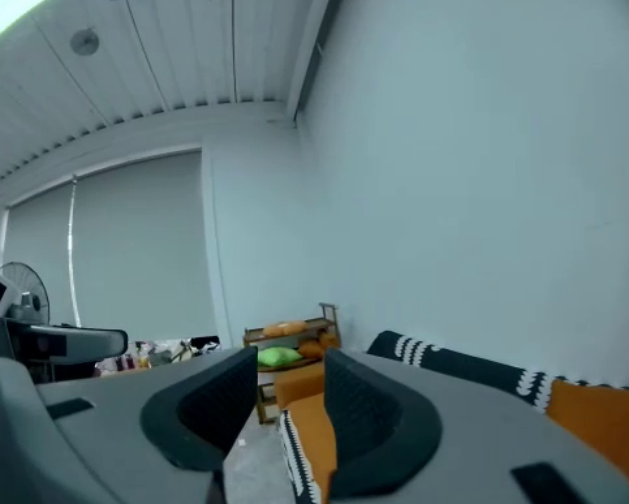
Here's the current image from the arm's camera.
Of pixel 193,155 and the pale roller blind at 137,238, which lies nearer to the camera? The pale roller blind at 137,238.
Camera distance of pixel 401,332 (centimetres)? 93.2 centimetres.
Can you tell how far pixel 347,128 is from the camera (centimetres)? 117.0 centimetres.
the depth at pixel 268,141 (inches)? 71.4 inches.
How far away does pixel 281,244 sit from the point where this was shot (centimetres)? 166.7 centimetres.
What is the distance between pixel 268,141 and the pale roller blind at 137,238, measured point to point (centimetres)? 163.3 centimetres.
